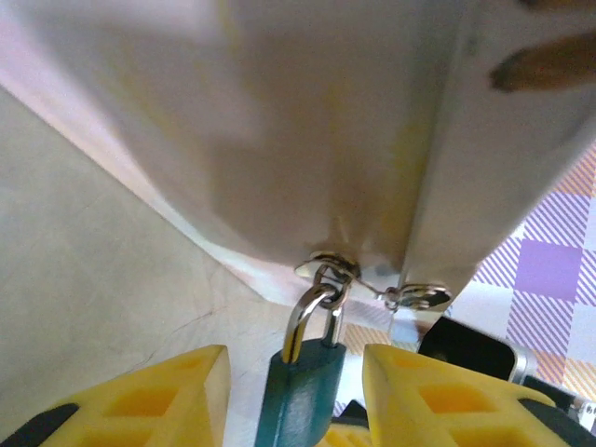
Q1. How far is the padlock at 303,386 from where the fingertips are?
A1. 6 mm

